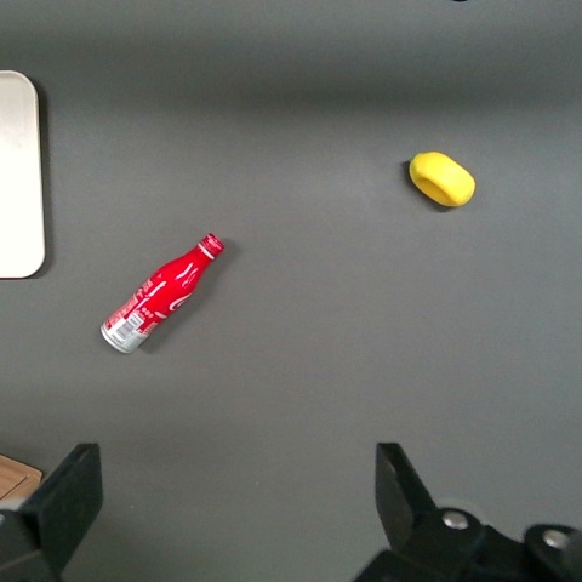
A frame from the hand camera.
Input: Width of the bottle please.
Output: 5.0 centimeters
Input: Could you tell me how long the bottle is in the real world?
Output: 18.6 centimeters
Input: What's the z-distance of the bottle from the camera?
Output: 56.2 centimeters
